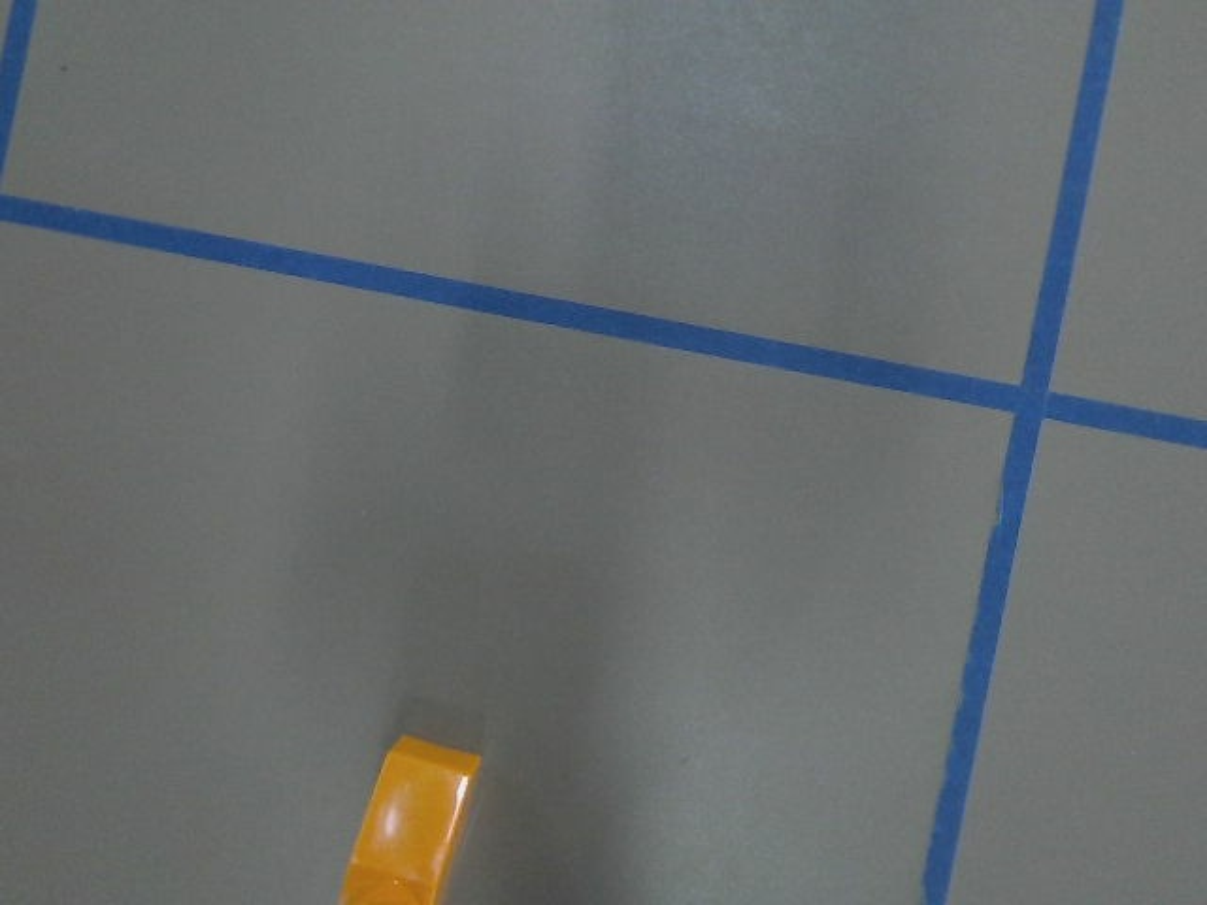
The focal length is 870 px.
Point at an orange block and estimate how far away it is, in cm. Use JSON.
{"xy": [412, 828], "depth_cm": 29.4}
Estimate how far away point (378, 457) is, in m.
0.324
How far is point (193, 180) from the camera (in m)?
0.327
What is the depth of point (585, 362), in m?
0.321
